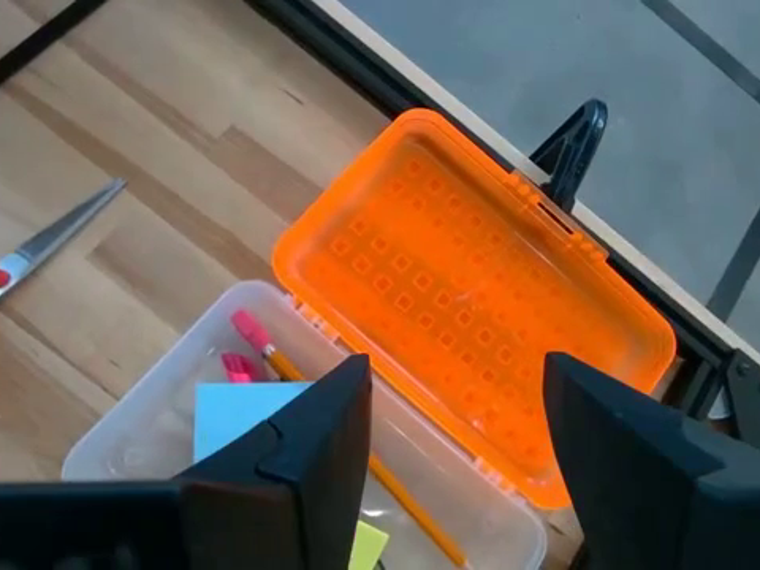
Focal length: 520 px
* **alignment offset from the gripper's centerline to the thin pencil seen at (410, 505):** Left 1.5 cm, down 16.5 cm
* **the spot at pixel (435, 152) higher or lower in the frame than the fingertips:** Higher
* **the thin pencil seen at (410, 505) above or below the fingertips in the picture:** Below
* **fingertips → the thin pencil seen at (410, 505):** 21.4 cm
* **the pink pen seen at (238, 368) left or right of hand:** Left
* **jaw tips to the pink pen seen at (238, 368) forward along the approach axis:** 15.0 cm
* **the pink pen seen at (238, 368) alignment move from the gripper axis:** Left 10.9 cm, down 8.4 cm
